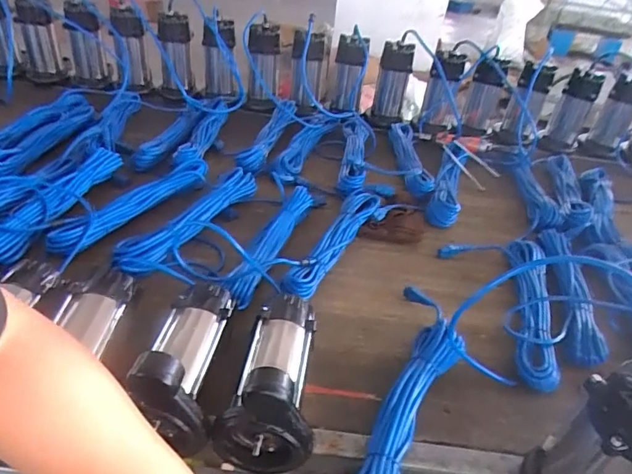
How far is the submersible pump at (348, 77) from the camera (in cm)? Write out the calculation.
Endpoints: (354, 33), (341, 112)
Actual span ~ 23.2 cm
Span in the image = sqrt((354 - 341)**2 + (112 - 33)**2) = 80 px
Focal length ~ 480 px
Depth = focal length * actual span / span in the image = 480 * 23.2 / 80 = 139.2 cm
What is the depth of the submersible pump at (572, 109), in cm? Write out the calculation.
Endpoints: (591, 70), (551, 152)
Actual span ~ 25.7 cm
Span in the image = sqrt((591 - 551)**2 + (152 - 70)**2) = 91 px
Depth = focal length * actual span / span in the image = 480 * 25.7 / 91 = 135.6 cm
